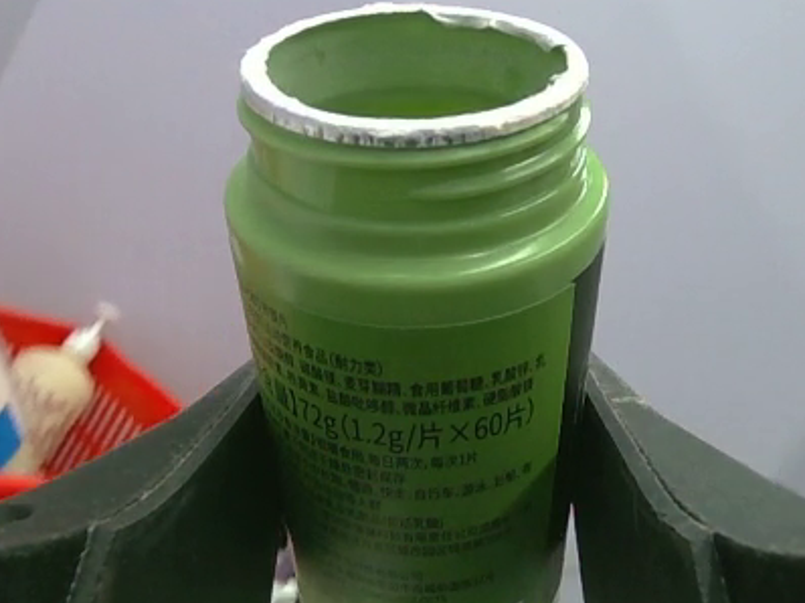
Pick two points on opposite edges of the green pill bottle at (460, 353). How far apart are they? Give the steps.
Physical size ≈ 4.4 cm
Endpoints: (249, 333), (585, 366)
Apparent size = √((585 - 249)² + (366 - 333)²) = 338 px
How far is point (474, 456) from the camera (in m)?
0.099
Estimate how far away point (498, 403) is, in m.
0.096
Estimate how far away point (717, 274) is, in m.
0.726
